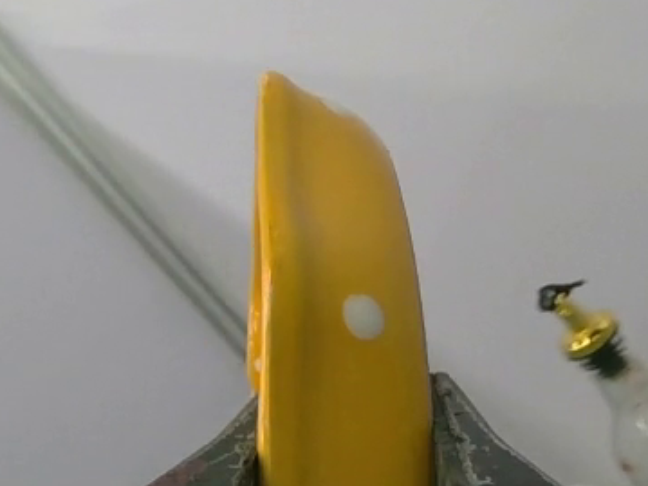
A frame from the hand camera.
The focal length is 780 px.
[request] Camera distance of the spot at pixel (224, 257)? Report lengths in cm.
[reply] 95.1
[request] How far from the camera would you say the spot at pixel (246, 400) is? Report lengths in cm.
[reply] 93.0
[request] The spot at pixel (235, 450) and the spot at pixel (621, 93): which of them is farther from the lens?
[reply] spot at pixel (621, 93)
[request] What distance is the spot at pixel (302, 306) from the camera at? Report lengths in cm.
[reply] 10.8
